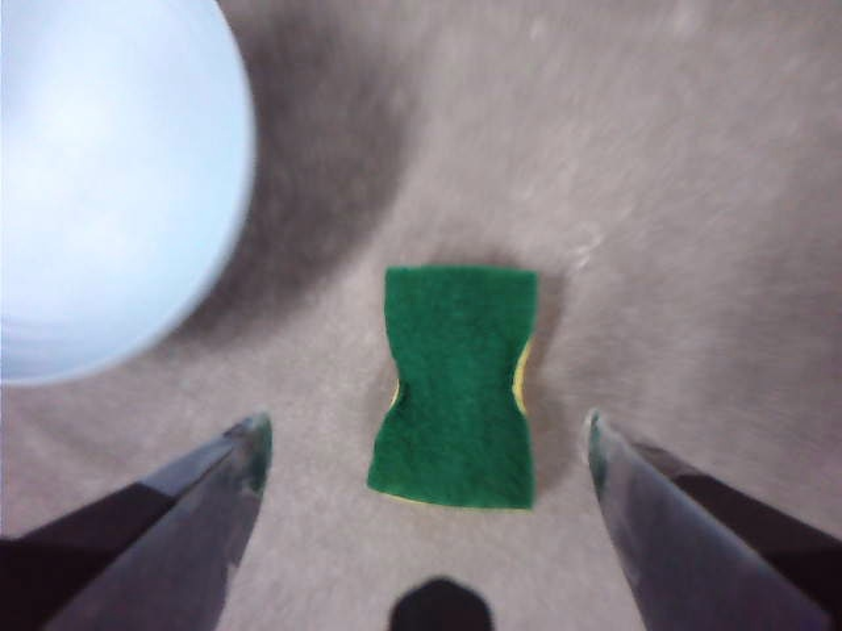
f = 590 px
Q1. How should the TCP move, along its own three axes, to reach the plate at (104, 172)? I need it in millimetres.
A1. 164 millimetres left, 30 millimetres up, 190 millimetres forward

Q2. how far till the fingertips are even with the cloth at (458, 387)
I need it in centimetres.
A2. 10.3 centimetres

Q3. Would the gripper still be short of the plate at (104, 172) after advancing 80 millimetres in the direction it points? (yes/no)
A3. Yes

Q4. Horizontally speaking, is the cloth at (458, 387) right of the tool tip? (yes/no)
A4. Yes

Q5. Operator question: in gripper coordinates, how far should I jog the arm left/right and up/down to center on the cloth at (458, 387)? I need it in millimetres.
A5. 12 millimetres right, 45 millimetres down

